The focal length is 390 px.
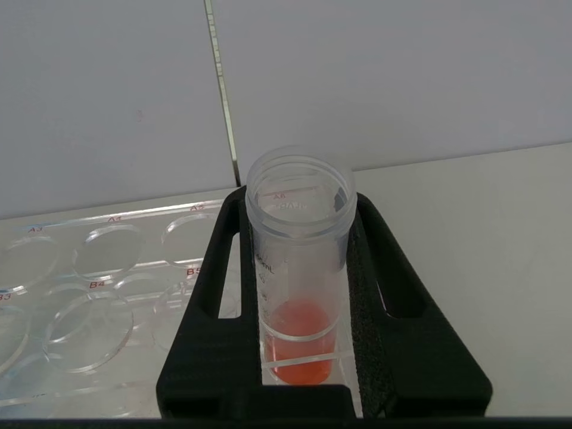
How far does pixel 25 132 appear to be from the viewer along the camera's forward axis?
0.815 feet

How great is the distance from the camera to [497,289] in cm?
23.2

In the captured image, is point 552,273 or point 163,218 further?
point 163,218

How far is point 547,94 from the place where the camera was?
0.946 ft

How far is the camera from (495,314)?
220mm

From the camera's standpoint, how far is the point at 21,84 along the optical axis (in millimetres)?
227

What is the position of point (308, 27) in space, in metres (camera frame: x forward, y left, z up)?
(0.230, -0.013, 0.113)

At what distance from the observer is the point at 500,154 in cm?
32.7

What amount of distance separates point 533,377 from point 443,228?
0.106 metres

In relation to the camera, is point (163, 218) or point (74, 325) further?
point (163, 218)

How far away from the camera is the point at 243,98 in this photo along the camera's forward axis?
25.6 centimetres

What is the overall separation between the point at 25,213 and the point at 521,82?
38.5cm

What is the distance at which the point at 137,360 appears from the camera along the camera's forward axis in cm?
19.9

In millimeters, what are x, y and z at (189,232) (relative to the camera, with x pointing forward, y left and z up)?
(268, 68, -12)

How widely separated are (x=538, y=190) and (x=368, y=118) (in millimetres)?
139

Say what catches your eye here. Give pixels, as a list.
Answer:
- upright test tube [300,268]

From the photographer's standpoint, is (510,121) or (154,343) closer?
(154,343)

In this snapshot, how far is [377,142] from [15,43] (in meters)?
0.245
